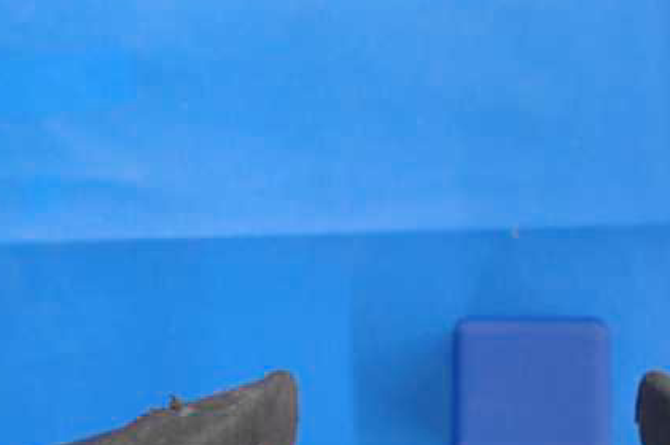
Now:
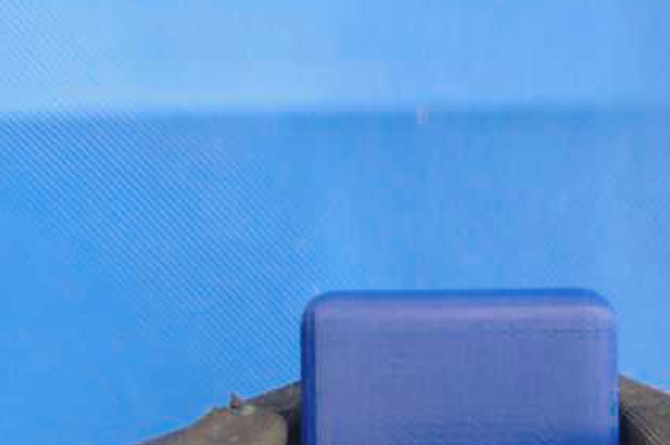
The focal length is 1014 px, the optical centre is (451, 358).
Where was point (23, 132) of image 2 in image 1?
[202, 242]
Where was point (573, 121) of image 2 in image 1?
[630, 233]
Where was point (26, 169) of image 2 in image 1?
[204, 270]
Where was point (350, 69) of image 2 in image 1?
[456, 193]
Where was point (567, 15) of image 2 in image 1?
[624, 151]
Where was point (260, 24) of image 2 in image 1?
[386, 159]
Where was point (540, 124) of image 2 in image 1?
[603, 235]
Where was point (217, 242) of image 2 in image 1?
[350, 327]
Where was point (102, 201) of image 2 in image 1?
[262, 295]
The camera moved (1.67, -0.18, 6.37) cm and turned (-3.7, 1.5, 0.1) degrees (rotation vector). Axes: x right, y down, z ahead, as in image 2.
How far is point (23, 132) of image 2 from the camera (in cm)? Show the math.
Same point in image 1: (202, 242)
Lens distortion: small
With the camera's turn undone = (202, 242) rotated by (3.7, -1.5, -0.1) degrees = (171, 175)
Shift in x = 171 − 23 = 148 px
Pixels from centre = 171 − 451 = -280 px
Depth = (focal length × move right − pixels from centre × move ahead) / shift = (1014 × 1.67 − (-280) × 6.37) / 148 = (1693.38 − (-1783.6)) / 148 = 3476.98 / 148 = 23.5 cm
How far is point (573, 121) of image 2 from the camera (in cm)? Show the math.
Same point in image 1: (630, 233)
Lens distortion: small
With the camera's turn undone = (630, 233) rotated by (3.7, -1.5, -0.1) degrees = (604, 166)
Shift in y = 166 − 121 = 45 px
Pixels from centre = 166 − 358 = -192 px
Depth = (focal length × move down − pixels from centre × move ahead) / shift = (1014 × (-0.18) − (-192) × 6.37) / 45 = (-182.52 − (-1223.04)) / 45 = 1040.52 / 45 = 23.1 cm
